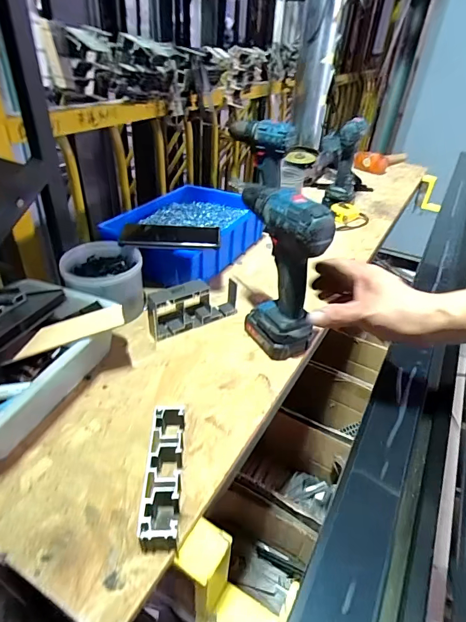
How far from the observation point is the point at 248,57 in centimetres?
111.5

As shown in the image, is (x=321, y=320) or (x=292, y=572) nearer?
(x=321, y=320)

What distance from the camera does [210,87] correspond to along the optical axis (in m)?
1.018

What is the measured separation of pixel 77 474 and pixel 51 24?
0.667 m

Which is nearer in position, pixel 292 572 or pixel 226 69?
pixel 292 572

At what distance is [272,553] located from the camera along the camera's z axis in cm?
86.9

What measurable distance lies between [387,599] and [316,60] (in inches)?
54.48

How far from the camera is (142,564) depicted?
0.322 metres

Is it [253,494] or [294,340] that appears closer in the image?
[294,340]

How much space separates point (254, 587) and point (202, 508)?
601 millimetres

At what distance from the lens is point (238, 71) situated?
1.083 metres

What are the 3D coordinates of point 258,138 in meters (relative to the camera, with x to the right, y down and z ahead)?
(0.054, -0.363, 0.796)

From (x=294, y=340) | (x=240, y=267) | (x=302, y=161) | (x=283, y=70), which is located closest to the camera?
(x=294, y=340)

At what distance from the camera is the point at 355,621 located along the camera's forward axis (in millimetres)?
295

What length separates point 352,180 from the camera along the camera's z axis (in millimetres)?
1232

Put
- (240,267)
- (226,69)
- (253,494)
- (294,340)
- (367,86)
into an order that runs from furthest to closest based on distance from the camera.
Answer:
(367,86), (226,69), (253,494), (240,267), (294,340)

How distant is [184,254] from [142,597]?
0.444 meters

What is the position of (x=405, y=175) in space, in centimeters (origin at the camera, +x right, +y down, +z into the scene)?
(60.4, -47.5, 133.1)

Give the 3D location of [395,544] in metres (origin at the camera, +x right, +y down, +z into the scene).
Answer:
(0.153, 0.219, 0.356)

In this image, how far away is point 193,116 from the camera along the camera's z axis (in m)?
1.001

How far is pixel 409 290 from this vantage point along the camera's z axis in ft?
1.332

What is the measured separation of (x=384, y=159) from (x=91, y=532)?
1415mm

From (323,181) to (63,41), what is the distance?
869 mm
